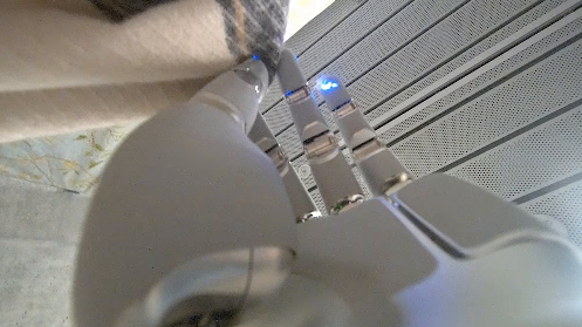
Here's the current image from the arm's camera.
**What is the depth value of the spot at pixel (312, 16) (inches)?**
About 25.9in.

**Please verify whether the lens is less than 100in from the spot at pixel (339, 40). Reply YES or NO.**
YES

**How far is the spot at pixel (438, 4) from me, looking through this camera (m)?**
1.255m or so.

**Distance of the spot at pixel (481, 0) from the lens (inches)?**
I'd say 45.6in.

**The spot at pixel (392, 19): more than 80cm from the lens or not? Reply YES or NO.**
YES

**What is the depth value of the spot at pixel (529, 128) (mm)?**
Close to 992mm.

